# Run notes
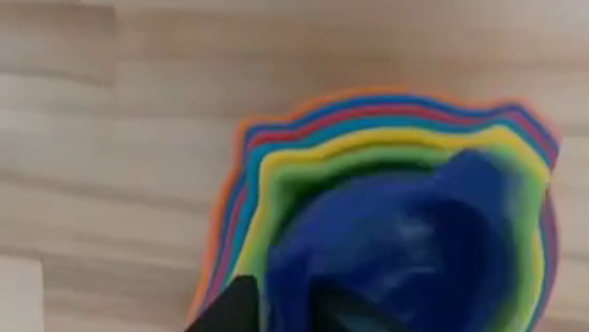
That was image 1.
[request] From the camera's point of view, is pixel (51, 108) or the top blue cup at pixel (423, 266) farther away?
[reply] pixel (51, 108)
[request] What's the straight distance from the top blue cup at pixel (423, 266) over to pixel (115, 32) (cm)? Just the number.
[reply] 13.2
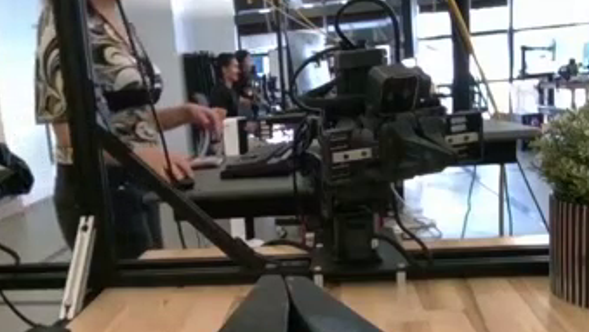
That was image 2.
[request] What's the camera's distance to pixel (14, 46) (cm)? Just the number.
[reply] 494.6
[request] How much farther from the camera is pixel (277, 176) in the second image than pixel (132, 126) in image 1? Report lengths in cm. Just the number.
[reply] 105.1
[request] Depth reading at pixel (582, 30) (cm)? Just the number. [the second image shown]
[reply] 508.3
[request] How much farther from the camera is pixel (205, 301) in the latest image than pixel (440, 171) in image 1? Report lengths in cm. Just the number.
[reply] 59.9
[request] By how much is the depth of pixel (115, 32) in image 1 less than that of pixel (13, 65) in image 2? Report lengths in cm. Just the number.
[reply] 475.4
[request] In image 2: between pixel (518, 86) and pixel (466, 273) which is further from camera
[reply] pixel (518, 86)
